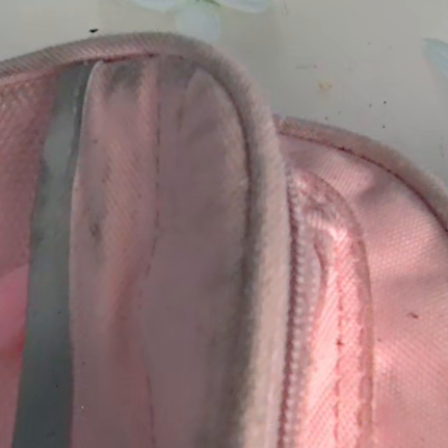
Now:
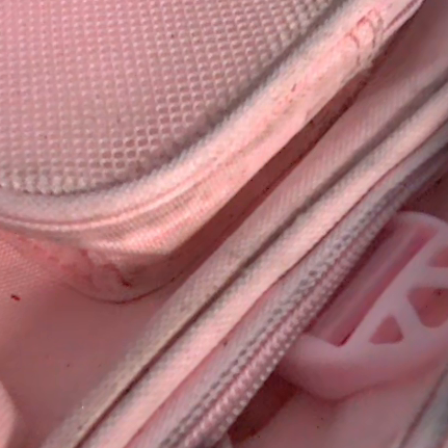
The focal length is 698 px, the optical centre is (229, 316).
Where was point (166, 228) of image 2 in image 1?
out of view
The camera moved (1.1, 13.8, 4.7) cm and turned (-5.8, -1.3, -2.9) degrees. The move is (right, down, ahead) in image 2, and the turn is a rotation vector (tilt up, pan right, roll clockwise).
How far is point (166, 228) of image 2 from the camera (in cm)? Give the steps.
Same point in image 1: out of view, so can't triangulate
Depth by eye ≈ 11.6 cm
